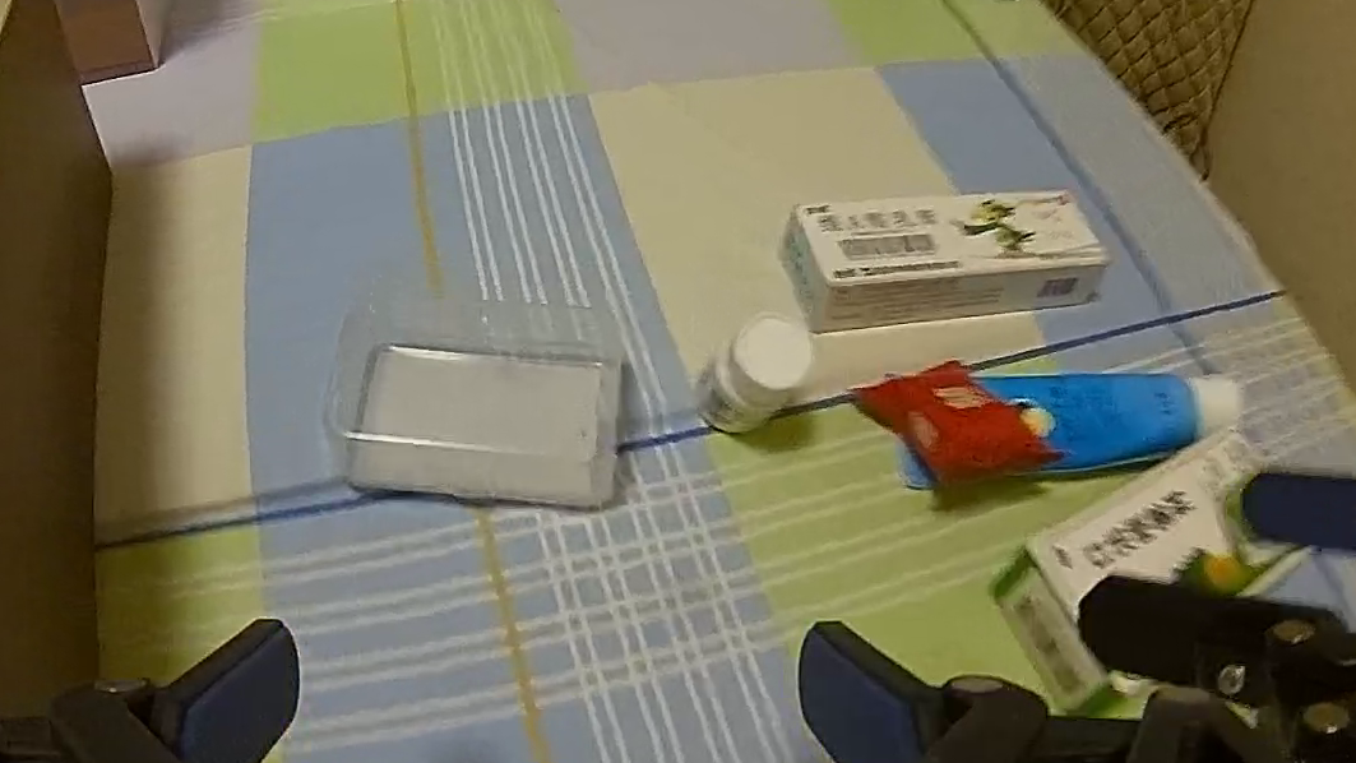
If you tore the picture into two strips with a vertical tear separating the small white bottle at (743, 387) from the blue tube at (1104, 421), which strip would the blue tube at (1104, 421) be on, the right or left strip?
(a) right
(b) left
a
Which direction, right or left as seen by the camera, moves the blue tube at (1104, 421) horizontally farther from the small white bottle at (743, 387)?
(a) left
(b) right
b
